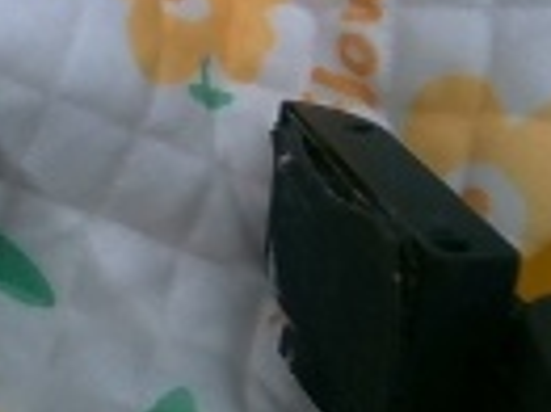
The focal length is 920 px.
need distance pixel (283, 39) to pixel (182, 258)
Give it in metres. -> 0.027 m.
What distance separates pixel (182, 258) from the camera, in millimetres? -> 99 mm.
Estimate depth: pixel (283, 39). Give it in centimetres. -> 10.4 cm.
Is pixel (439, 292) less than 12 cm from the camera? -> Yes.
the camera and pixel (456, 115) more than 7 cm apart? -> Yes.
